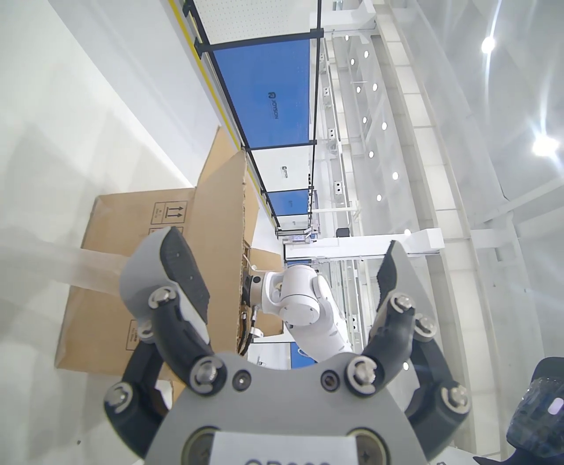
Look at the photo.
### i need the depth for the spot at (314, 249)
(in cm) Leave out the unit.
585

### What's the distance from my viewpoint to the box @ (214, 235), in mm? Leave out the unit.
205

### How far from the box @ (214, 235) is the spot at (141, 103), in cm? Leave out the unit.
149

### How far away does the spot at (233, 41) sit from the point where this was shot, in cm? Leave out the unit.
182

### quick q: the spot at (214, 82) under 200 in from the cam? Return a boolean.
true

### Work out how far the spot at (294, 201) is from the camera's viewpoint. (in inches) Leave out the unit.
182

